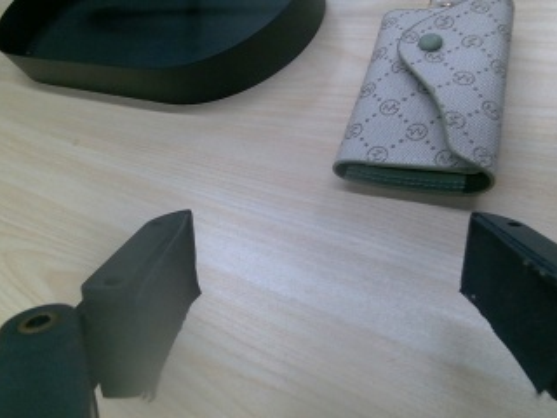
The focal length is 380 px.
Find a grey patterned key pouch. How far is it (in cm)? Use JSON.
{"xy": [420, 143], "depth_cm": 15.2}
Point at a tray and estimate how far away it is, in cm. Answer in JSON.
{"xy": [169, 51], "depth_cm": 27.6}
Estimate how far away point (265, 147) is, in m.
0.202
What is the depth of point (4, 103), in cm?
30.7
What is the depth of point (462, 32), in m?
0.171
